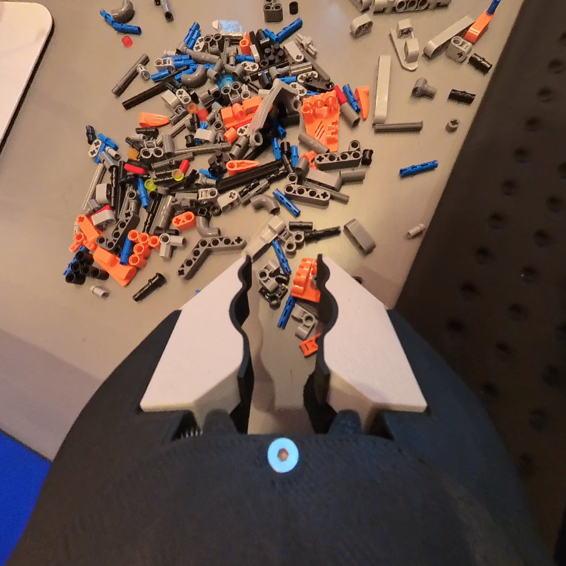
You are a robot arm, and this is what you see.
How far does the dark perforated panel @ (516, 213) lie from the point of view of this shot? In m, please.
0.133 metres.
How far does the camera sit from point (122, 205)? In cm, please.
18.0 centimetres.
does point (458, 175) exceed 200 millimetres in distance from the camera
No.
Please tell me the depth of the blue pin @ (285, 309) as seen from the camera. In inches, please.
6.0 inches.
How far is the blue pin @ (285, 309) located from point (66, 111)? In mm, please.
249 millimetres.
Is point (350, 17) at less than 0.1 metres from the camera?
No.
